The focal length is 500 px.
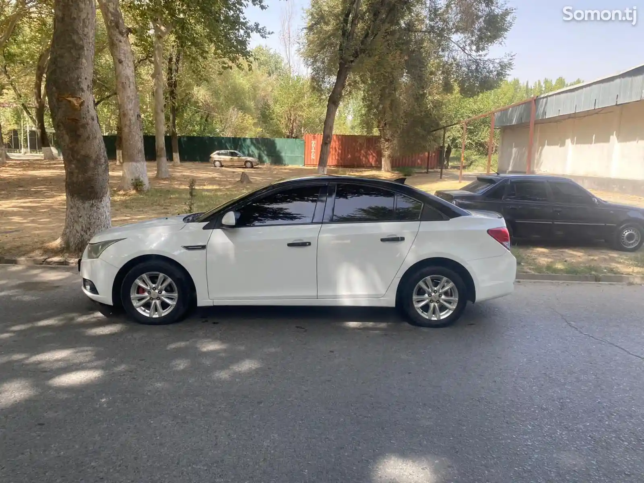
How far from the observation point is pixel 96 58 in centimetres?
3002

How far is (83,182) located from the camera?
27.0 ft

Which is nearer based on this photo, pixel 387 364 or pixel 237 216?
pixel 387 364

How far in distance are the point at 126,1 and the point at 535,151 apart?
2158 cm

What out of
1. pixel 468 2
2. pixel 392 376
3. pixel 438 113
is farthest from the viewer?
pixel 438 113

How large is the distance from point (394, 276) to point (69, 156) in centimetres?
584

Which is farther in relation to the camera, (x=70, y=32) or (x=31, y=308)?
(x=70, y=32)

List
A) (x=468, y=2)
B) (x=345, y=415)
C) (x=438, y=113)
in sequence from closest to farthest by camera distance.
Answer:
(x=345, y=415) < (x=468, y=2) < (x=438, y=113)

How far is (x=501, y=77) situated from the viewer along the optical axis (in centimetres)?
2486

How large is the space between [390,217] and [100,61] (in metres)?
31.1

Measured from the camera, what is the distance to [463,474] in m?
3.00

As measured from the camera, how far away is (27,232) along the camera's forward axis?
10.5m

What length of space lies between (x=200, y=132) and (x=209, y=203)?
35868 mm

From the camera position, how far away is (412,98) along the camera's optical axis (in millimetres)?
26125

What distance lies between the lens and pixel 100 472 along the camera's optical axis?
9.64 ft

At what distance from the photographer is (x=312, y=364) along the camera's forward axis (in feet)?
14.9

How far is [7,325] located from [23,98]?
42.2 m

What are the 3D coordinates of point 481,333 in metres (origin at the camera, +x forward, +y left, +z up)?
(5.43, -1.74, -1.00)

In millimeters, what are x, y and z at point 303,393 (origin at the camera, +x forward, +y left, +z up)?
(3969, 145, -1210)

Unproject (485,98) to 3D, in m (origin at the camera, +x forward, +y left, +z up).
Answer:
(51.75, -16.94, 14.86)

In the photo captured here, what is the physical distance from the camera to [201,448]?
320cm

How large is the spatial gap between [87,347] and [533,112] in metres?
18.2

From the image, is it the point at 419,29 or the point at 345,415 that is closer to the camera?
the point at 345,415
